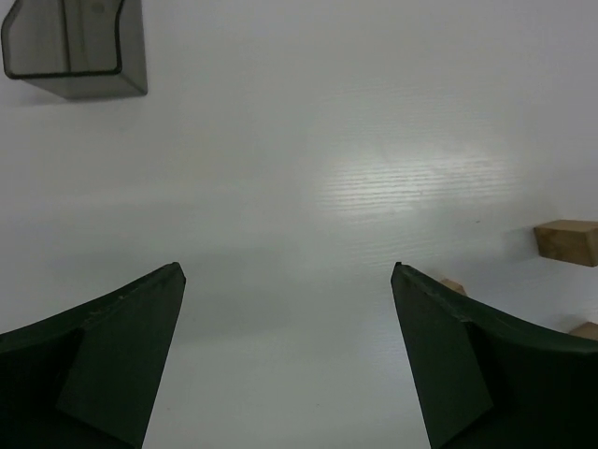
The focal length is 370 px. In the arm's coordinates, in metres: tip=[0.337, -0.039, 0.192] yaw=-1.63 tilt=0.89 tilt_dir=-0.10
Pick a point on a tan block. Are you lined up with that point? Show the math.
Tan block: at (565, 240)
Spot straight below the gripper: (286, 248)
Gap right in the image ~ 0.239 m
Gap up in the image ~ 0.004 m
Image right, in the arm's axes = (cos(yaw), sin(yaw)) = (cos(-1.63), sin(-1.63)) = (-0.059, -0.998)
Image up, in the arm's axes = (-sin(yaw), cos(yaw)) = (0.998, -0.059)
Move = gap right * image right + gap up * image up = 0.239 * (-0.059, -0.998) + 0.004 * (0.998, -0.059) = (-0.010, -0.239) m
Goal = tip + move = (0.337, -0.039) + (-0.010, -0.239) = (0.327, -0.278) m
Length of the move = sqrt((-0.010)**2 + (-0.239)**2) = 0.239 m
Lined up (within 0.02 m)? 0.239 >= 0.02, so no
